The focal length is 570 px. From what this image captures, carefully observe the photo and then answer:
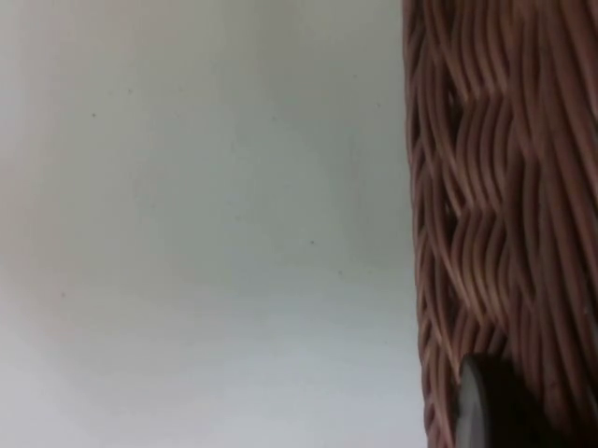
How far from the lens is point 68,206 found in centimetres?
22.3

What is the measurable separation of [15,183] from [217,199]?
0.077 metres

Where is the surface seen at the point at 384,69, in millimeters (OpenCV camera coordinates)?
(39, -79, 277)

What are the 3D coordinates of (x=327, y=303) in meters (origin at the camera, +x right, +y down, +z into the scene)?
(0.012, 0.034, 0.276)

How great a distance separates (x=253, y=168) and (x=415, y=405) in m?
0.153

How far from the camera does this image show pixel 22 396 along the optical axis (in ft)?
0.731

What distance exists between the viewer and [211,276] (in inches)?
9.83

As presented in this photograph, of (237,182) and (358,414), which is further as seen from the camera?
(358,414)

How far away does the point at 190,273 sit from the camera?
24.6 centimetres

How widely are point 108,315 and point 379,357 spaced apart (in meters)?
0.135

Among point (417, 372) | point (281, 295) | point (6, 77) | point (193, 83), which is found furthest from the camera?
point (417, 372)

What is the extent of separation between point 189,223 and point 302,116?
71mm

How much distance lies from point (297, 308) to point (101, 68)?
0.133m

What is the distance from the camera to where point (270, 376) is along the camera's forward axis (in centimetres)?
26.7

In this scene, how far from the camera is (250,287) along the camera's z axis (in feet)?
0.847

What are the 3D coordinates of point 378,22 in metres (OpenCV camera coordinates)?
(0.036, -0.100, 0.273)

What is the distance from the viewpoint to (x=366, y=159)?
0.911 feet

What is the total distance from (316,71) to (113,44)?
3.46 inches

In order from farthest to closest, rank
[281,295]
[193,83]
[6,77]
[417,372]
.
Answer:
[417,372]
[281,295]
[193,83]
[6,77]

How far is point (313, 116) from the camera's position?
263 mm

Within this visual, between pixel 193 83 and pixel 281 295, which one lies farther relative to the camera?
pixel 281 295

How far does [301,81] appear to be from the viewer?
259 mm

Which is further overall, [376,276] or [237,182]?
[376,276]
